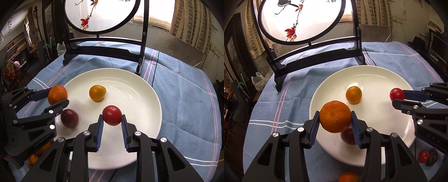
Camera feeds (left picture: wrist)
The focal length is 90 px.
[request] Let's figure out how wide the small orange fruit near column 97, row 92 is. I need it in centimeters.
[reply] 3.9 centimeters
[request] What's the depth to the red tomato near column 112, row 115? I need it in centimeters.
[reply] 11.3 centimeters
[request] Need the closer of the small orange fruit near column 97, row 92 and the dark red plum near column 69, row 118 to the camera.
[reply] The dark red plum
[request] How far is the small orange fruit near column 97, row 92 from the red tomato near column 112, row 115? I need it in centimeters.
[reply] 9.4 centimeters
